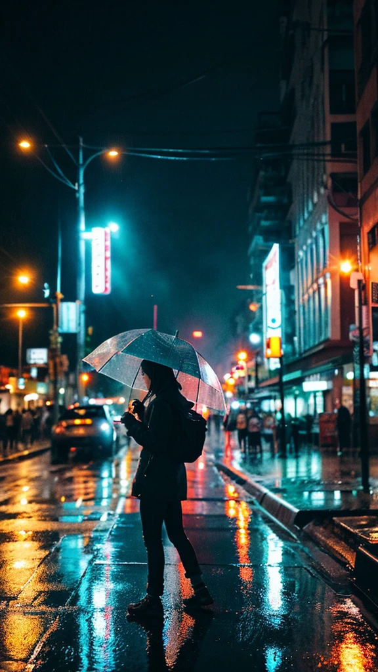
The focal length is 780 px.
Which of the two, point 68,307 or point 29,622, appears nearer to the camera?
point 29,622

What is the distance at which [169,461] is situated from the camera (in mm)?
5902

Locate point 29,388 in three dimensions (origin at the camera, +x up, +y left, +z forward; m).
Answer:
(-4.30, 13.11, 64.56)

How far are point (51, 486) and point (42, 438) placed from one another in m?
29.4

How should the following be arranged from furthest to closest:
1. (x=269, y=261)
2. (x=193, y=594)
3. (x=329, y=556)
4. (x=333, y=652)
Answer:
(x=269, y=261) > (x=329, y=556) > (x=193, y=594) > (x=333, y=652)

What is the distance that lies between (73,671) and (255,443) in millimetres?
22156

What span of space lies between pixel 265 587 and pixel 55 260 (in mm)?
47208

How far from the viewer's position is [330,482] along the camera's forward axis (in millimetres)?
14953

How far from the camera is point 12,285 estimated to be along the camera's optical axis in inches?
2122

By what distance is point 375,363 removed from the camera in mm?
18016

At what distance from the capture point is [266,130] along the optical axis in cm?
5156

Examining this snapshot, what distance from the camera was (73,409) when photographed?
24.8 metres

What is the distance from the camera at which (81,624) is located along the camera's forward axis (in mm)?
5590

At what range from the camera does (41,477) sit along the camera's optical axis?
61.7 ft

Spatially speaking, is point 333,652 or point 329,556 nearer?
point 333,652

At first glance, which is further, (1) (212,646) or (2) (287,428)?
(2) (287,428)

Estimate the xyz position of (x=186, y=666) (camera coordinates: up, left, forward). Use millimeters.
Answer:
(-2006, 18, 4758)

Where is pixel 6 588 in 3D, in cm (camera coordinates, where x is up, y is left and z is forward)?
(-218, 157, 676)

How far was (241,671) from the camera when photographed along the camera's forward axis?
184 inches

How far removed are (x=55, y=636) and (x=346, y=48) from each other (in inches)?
1447

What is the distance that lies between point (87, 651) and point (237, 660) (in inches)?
37.6

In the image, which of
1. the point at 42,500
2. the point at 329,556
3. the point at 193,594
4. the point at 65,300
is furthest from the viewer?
the point at 65,300

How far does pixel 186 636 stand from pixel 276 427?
22.1 metres
